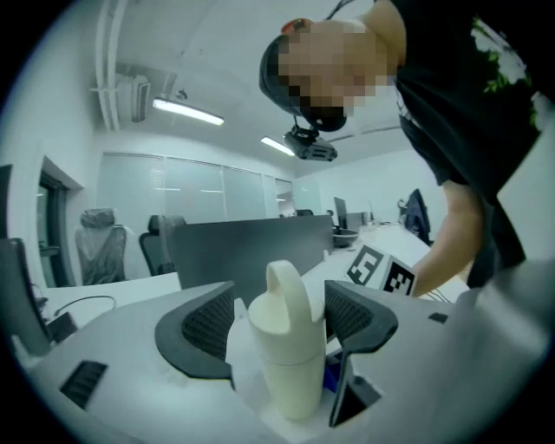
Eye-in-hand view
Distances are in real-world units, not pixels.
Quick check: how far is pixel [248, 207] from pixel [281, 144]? 1.72 m
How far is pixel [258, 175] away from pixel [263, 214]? 1.06 m
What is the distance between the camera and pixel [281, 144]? 2.88 m
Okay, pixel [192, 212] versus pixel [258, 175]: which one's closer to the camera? pixel [192, 212]
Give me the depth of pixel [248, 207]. 3.06 m
